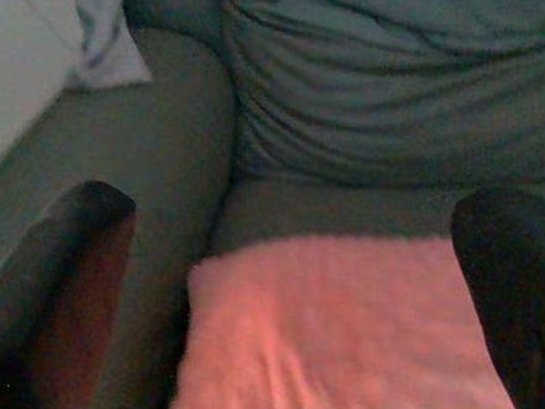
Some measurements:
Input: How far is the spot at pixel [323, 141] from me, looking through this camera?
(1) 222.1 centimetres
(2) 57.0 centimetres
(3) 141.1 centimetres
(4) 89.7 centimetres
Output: 2
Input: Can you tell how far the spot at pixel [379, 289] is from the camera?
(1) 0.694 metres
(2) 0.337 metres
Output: 2
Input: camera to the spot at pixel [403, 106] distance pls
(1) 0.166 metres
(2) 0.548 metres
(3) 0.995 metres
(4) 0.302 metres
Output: 2
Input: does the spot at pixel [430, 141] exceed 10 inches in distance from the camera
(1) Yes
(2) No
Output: 1
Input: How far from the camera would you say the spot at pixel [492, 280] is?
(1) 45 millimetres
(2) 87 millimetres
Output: 2
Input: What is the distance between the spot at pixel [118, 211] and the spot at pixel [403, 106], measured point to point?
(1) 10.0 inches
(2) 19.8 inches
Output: 2
